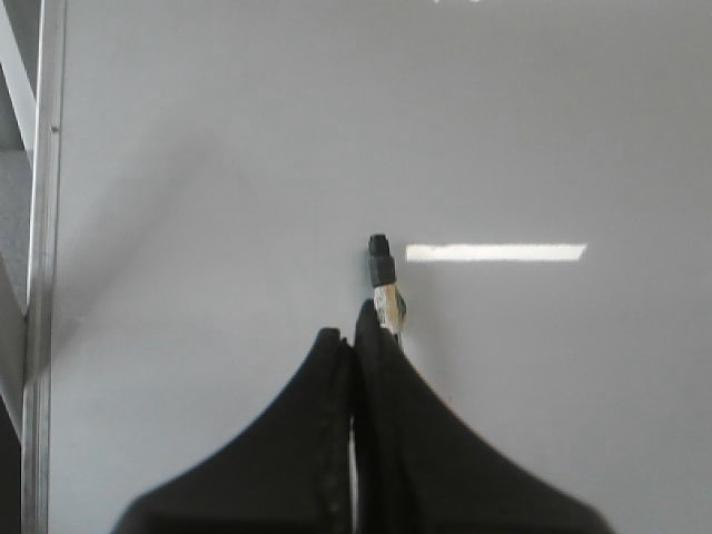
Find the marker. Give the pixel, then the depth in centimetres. (381, 261), 41.9cm
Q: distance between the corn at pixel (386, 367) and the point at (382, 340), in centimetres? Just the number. Not found
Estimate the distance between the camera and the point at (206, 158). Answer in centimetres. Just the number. 46.1
